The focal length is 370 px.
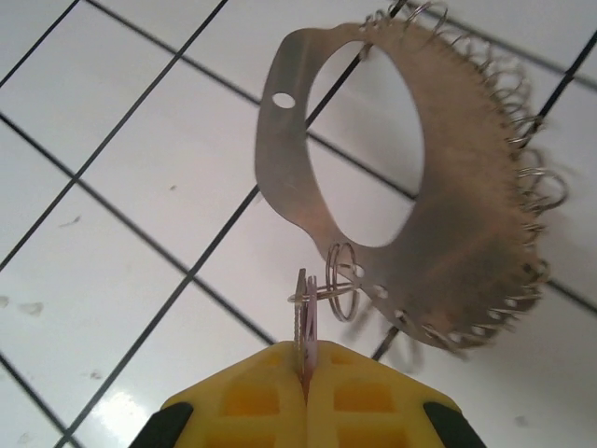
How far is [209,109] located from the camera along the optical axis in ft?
0.716

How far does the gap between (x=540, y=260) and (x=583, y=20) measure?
0.439ft

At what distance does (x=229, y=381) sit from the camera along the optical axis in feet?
0.234

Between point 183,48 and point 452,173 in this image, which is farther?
point 183,48

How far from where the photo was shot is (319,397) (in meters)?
0.065

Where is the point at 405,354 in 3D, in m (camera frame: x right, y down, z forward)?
(0.049, 0.058, 0.169)

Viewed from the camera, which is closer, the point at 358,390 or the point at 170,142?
the point at 358,390

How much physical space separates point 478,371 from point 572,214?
0.284 feet

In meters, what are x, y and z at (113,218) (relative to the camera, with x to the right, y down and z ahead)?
(-0.106, -0.005, 0.211)

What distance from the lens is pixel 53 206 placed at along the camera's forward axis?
220 millimetres

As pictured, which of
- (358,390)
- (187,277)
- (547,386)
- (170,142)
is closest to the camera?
(358,390)

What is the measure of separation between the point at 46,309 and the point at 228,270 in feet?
0.351

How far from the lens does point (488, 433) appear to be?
0.156m

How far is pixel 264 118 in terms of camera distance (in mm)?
211

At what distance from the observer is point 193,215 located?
20.3cm

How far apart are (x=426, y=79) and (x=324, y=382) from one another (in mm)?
175

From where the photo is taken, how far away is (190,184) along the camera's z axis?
0.208 meters
